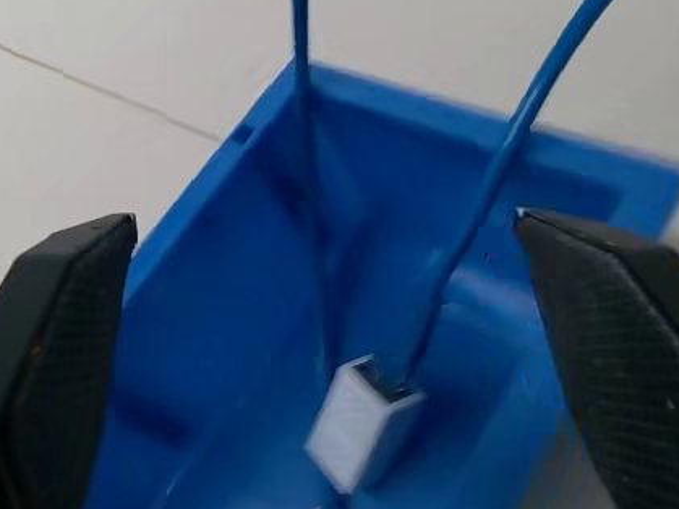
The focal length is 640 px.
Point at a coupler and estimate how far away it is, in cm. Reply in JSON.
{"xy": [367, 423], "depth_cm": 17.7}
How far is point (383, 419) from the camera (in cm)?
17.3
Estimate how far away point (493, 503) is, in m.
0.122
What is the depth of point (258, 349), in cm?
21.7
